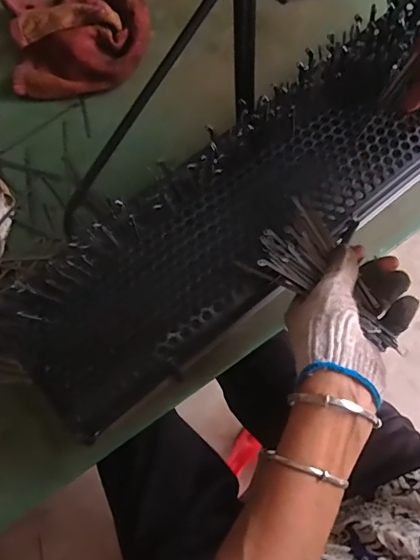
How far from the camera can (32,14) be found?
1.799ft

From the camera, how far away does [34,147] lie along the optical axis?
0.548m

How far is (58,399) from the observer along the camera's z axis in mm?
465

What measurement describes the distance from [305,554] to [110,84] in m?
0.518

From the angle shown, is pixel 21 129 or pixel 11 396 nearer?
pixel 11 396

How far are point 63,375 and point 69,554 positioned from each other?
66.3 centimetres

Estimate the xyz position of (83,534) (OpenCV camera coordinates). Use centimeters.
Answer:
(-25.2, 50.9, 93.2)

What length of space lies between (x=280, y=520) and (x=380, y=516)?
0.166 m

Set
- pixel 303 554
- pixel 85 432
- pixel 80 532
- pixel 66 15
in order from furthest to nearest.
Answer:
pixel 80 532 → pixel 66 15 → pixel 85 432 → pixel 303 554

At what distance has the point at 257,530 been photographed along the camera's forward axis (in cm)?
29.0

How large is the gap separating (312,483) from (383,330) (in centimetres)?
13.7

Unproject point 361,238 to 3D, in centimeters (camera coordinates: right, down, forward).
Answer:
(17.2, -4.7, 53.1)

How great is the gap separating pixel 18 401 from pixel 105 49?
1.336 ft

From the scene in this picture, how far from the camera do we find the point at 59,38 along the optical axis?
55.4cm

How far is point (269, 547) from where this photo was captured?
28.5 centimetres

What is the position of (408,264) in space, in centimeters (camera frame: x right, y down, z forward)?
(49.2, -3.9, 115.9)

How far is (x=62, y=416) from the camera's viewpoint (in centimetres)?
46.3

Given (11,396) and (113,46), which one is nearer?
(11,396)

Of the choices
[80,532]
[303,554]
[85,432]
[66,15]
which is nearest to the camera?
[303,554]

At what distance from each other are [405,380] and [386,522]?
0.737 metres

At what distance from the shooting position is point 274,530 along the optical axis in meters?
0.288

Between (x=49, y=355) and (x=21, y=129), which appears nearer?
(x=49, y=355)

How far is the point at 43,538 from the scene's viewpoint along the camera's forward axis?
0.915 meters
